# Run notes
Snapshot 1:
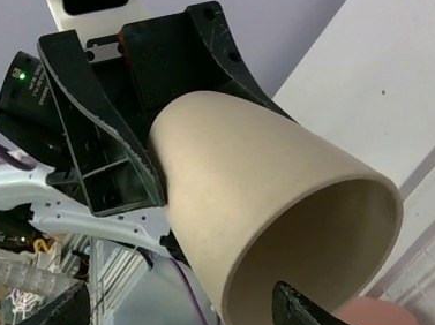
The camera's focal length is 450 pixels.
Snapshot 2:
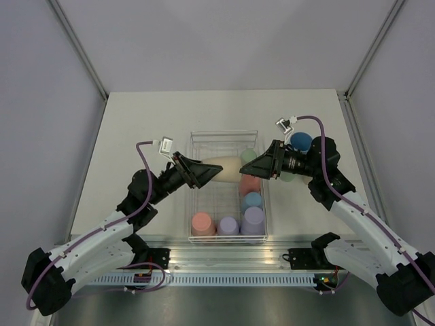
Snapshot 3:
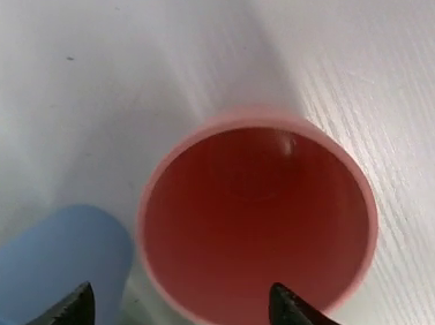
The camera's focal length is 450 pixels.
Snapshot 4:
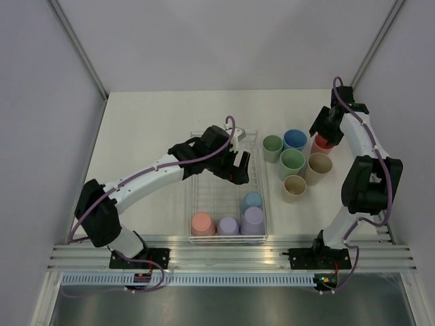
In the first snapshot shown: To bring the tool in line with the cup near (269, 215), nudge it right.
